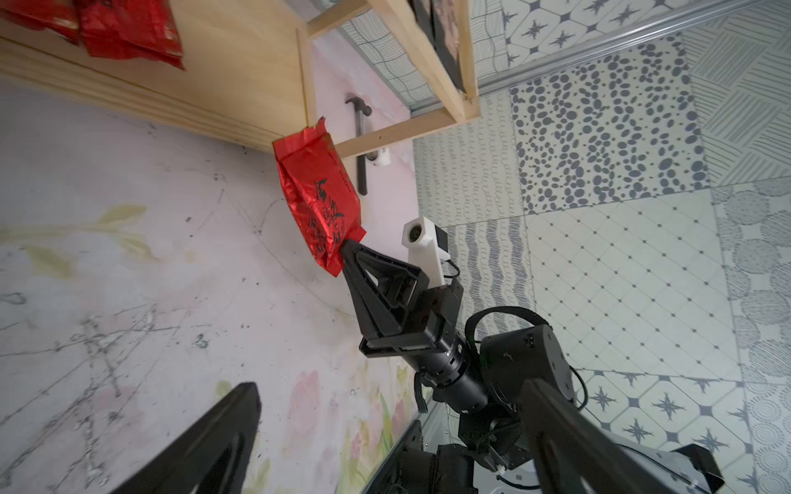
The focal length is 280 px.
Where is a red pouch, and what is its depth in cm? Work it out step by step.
Pixel: (319, 192)
Edges: (292, 213), (352, 186)
Apparent size = sqrt((352 - 292)^2 + (213 - 186)^2) = 66 px
Actual size: about 4.9 cm
Depth = focal length * actual size / apparent size = 280 * 4.9 / 66 = 20.8 cm
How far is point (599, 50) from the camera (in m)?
0.636
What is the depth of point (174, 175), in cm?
23.5
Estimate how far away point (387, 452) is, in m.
0.489
